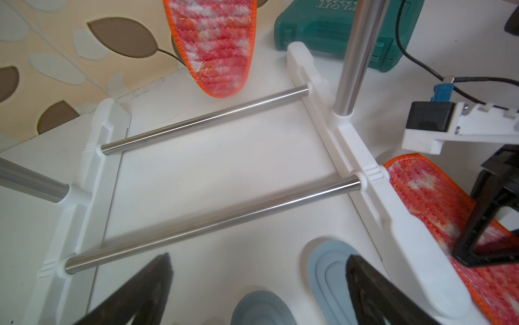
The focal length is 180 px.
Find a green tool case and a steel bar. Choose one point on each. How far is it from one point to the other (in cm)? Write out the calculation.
Green tool case: at (316, 23), depth ≈ 34.8 cm
Steel bar: at (82, 262), depth ≈ 20.5 cm
Offset in the image plane ≈ 47.4 cm
Depth offset = 34.8 - 20.5 = 14.3 cm
Straight-line distance = sqrt(offset in the image plane^2 + depth offset^2) = sqrt(47.4^2 + 14.3^2) = 49.5 cm
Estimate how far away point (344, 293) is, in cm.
18.1
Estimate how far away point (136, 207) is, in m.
0.265
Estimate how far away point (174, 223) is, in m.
0.244
